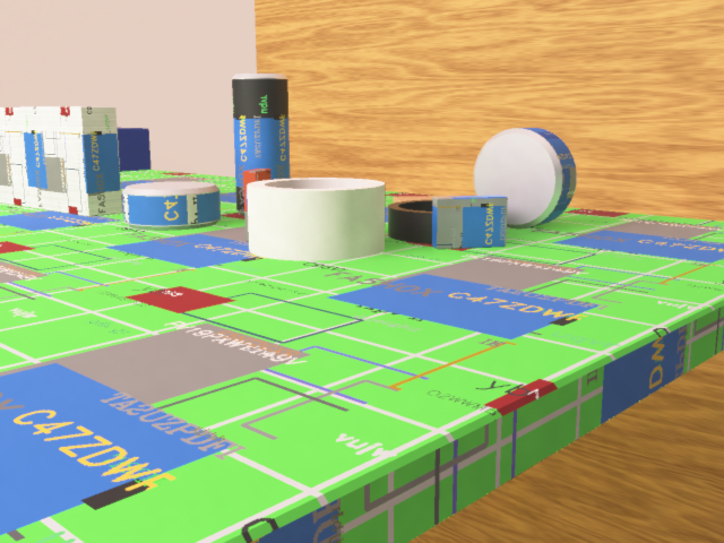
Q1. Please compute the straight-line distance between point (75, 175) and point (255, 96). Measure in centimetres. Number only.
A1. 19.7

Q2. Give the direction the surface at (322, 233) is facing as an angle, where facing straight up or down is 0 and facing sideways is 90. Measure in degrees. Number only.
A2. 90

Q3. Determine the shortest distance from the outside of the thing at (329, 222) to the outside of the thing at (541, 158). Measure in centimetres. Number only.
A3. 12.4

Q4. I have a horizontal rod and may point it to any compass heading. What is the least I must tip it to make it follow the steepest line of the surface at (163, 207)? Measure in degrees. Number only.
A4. 90

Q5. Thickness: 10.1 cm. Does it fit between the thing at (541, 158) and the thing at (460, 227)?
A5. no

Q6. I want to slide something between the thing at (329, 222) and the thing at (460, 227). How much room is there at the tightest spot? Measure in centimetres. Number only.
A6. 3.6

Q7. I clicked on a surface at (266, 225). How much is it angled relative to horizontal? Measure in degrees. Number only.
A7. 90

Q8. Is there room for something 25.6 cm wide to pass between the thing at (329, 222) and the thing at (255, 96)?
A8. no

